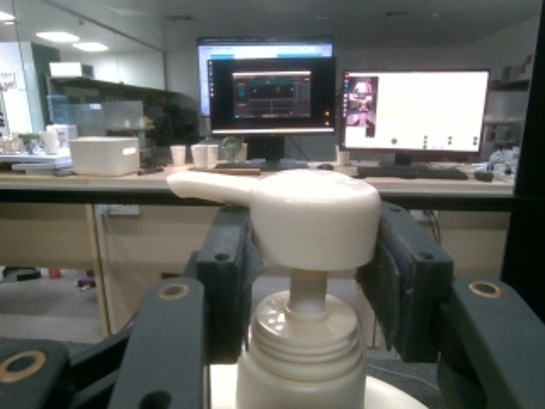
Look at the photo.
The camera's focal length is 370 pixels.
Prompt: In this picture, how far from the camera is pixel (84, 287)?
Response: ~216.0 cm.

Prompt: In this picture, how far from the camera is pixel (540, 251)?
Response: ~101.5 cm.

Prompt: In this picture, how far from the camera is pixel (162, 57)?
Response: ~448.6 cm.

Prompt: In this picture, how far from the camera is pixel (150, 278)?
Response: ~164.4 cm.

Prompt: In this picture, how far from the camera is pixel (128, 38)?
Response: ~447.7 cm.

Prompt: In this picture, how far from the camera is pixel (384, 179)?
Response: ~143.1 cm.

